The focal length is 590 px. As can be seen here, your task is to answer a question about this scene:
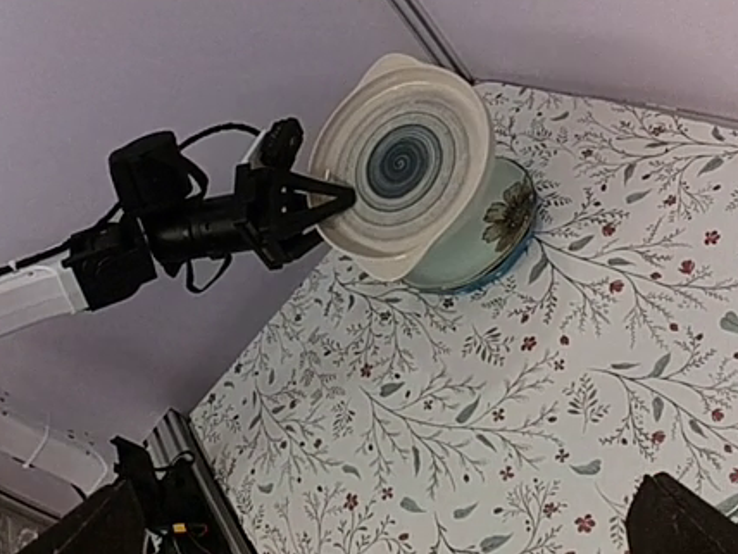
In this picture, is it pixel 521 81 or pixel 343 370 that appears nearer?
pixel 343 370

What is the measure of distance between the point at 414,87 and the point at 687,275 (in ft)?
1.014

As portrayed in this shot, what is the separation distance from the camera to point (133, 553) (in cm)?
9.5

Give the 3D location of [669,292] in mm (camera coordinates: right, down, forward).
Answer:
(282, 19, 504)

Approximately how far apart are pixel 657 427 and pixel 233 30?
27.77 inches

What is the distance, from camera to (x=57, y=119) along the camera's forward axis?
67.2 centimetres

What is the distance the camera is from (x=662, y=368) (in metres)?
0.470

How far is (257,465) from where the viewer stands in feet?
2.347

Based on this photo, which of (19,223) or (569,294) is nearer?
(569,294)

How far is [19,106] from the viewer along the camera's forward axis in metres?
0.639

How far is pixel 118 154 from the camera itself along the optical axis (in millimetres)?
497

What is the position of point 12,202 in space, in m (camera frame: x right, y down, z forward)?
(-0.472, -0.088, 0.677)

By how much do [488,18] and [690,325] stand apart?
20.09 inches

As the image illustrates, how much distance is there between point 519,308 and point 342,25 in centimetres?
50.7

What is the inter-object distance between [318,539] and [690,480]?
382 mm

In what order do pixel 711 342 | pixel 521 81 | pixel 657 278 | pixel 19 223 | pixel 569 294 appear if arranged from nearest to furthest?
pixel 711 342
pixel 657 278
pixel 569 294
pixel 19 223
pixel 521 81

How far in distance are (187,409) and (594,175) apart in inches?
27.24

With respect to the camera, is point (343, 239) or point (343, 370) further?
point (343, 370)

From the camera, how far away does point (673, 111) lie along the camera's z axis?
61.5cm

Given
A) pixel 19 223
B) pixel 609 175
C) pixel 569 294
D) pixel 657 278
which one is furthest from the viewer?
pixel 19 223

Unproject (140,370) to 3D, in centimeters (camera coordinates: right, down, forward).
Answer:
(-35.1, 14.8, 85.5)

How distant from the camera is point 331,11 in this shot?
0.811 meters

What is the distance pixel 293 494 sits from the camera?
2.144 feet
